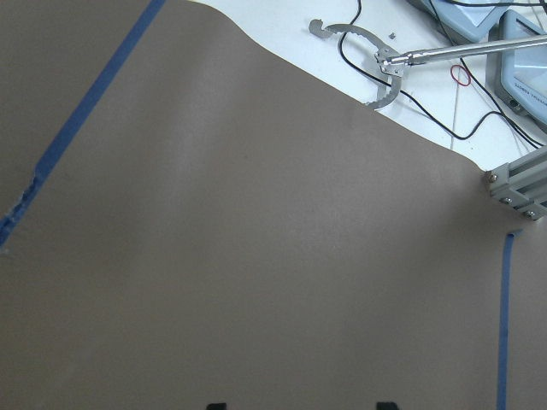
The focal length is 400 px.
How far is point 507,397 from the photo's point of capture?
1.105 feet

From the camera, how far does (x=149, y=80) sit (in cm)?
31.2

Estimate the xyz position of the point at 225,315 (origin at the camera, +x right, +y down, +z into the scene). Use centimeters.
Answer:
(-3.3, 7.4, 27.3)

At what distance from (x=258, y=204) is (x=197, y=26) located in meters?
0.170

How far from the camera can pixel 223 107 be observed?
0.330 metres

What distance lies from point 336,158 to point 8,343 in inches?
10.75

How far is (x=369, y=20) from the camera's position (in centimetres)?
61.0

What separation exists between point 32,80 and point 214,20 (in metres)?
0.161

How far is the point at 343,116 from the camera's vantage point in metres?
0.376

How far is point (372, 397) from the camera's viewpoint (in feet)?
0.956

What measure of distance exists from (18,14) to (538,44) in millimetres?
743

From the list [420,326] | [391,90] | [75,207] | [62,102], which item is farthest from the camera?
[391,90]

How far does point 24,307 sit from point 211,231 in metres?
0.123

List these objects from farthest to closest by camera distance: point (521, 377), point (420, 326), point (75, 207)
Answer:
point (521, 377) → point (420, 326) → point (75, 207)

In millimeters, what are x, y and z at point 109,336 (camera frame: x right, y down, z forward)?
(-100, 79, 242)

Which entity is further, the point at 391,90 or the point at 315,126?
the point at 391,90

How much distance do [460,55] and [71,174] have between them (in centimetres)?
58.0

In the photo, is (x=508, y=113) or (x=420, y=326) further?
(x=508, y=113)

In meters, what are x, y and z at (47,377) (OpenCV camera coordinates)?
(-0.128, 0.096, 0.223)

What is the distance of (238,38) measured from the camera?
361 millimetres

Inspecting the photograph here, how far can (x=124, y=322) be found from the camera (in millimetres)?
248

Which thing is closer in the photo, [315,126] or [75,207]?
[75,207]

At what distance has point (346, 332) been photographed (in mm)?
302
